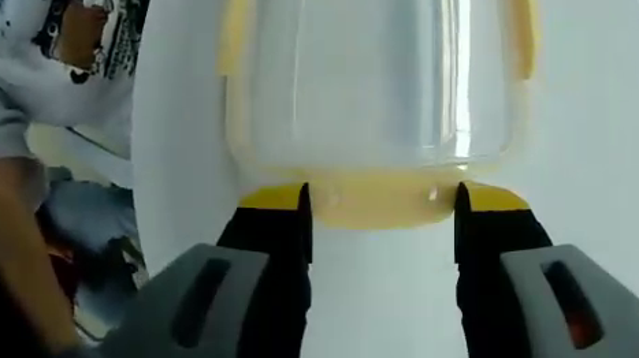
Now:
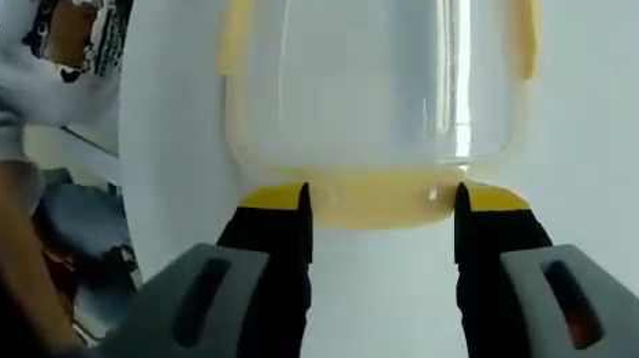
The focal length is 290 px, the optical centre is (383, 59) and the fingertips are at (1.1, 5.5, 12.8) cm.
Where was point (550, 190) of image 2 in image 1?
[551, 191]
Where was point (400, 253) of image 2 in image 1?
[400, 253]
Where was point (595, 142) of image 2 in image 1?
[596, 150]
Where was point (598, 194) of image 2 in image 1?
[599, 200]
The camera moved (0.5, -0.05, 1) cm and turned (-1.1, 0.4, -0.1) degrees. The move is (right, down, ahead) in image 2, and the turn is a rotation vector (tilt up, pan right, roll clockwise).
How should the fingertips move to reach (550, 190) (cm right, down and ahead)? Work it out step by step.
Same point in image 1: (551, 191)
Lens distortion: too large to triangulate
Depth by eye ~ 19.5 cm
Right of the camera ~ 14.0 cm
Down from the camera ~ 11.0 cm
From the fingertips = (right, down, depth) - fingertips = (14.0, 11.0, 19.5) - (1.1, 5.5, 12.8) = (12.9, 5.5, 6.7) cm
Would closing now pinch that exact spot? no
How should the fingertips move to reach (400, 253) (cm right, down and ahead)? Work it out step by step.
Same point in image 1: (400, 253)
Lens distortion: too large to triangulate
Depth by eye ~ 17.3 cm
Right of the camera ~ 1.2 cm
Down from the camera ~ 13.9 cm
From the fingertips = (right, down, depth) - fingertips = (1.2, 13.9, 17.3) - (1.1, 5.5, 12.8) = (0.1, 8.4, 4.5) cm
Would closing now pinch that exact spot? no
